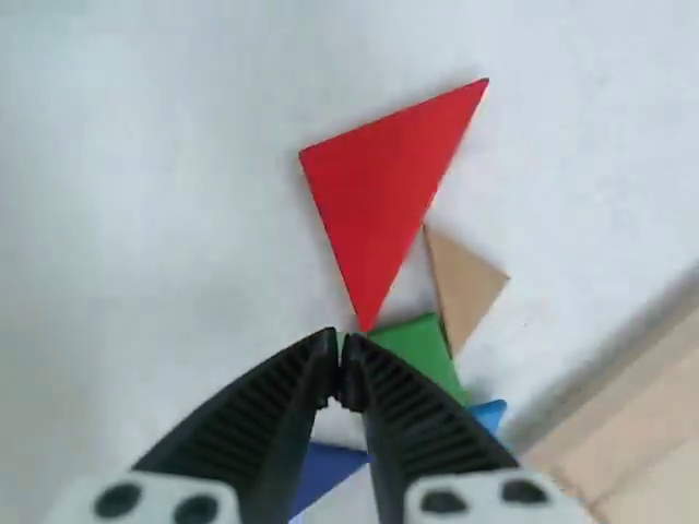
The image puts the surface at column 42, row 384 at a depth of eight inches.
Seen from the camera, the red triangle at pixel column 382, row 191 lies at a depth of seven inches.
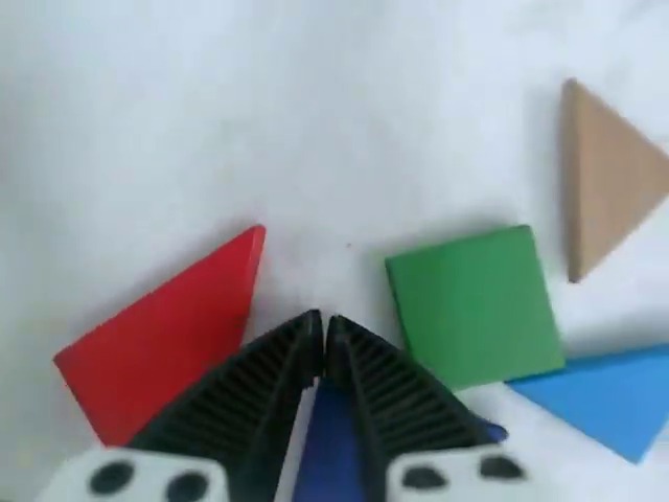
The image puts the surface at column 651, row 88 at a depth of five inches.
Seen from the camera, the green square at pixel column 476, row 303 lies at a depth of five inches.
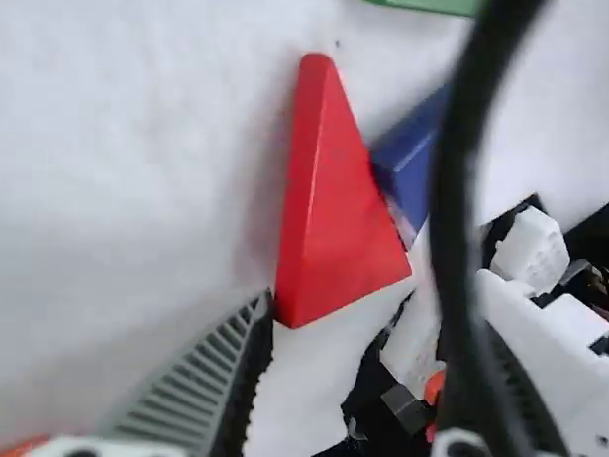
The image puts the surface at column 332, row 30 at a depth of four inches.
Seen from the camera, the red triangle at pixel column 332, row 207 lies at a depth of four inches.
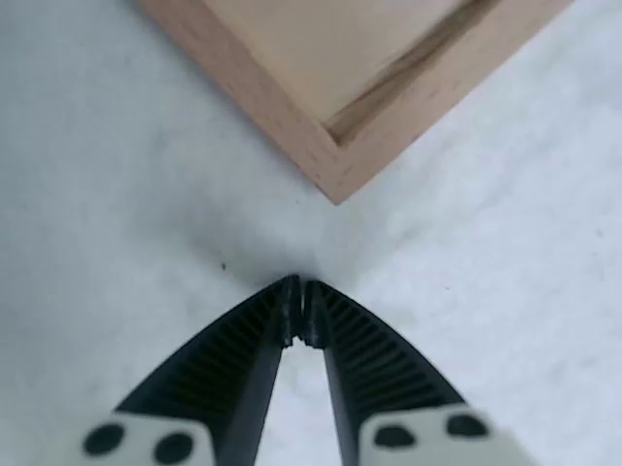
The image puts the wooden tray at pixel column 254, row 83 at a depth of three inches.
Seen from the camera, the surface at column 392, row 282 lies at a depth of five inches.
